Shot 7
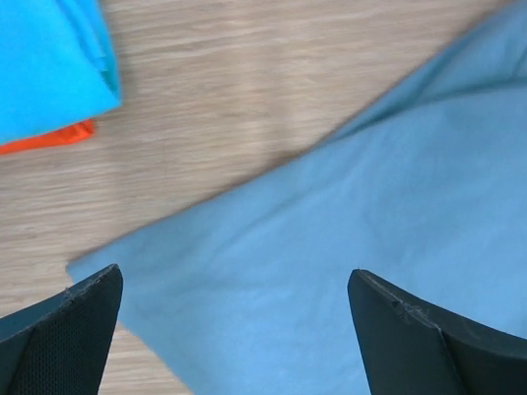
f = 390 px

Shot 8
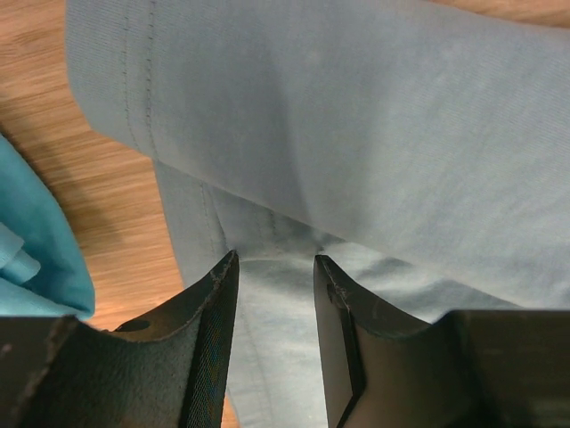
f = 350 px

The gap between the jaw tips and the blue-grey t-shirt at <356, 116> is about 7.0 cm.
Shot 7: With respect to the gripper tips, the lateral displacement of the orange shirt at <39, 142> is 17.3 cm left.
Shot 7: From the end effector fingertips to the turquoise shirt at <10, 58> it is 25.6 cm.
